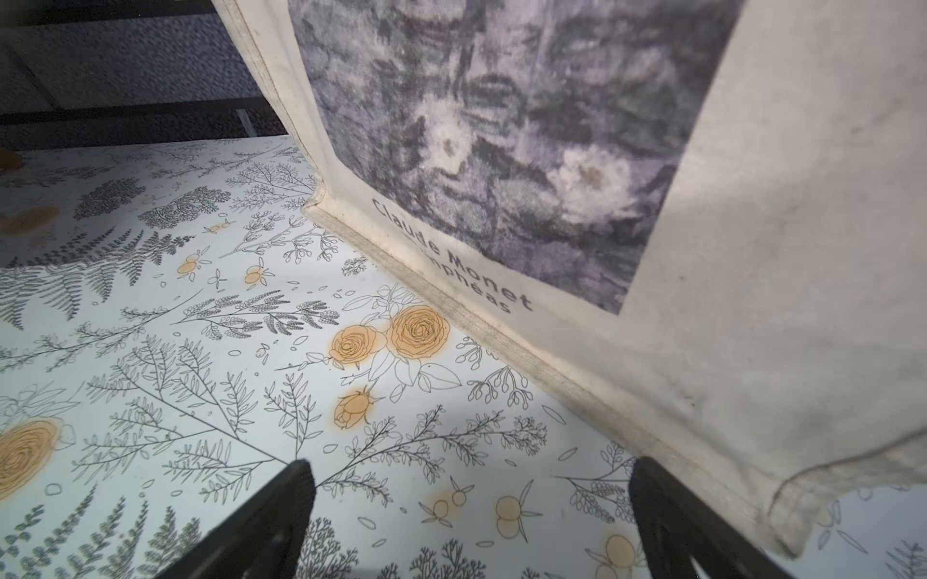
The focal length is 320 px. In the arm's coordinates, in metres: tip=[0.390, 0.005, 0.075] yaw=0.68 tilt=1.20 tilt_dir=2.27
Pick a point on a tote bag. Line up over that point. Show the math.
Tote bag: at (727, 175)
Where the gripper would land: (477, 518)
Offset right in the picture ≈ 0.059 m
Offset up in the picture ≈ 0.038 m
Picture right, in the arm's axes = (cos(yaw), sin(yaw)) = (cos(0.68), sin(0.68)) = (0.778, 0.629)
Picture up, in the arm's axes = (-sin(yaw), cos(yaw)) = (-0.629, 0.778)
Move = offset right × picture right + offset up × picture up = 0.059 × (0.778, 0.629) + 0.038 × (-0.629, 0.778) = (0.022, 0.067) m
New position = tip + move = (0.390, 0.005) + (0.022, 0.067) = (0.412, 0.072) m
Distance to move = √(0.022² + 0.067²) = 0.071 m
Lined up before the move (within 0.02 m)? 0.071 ≥ 0.02, so no
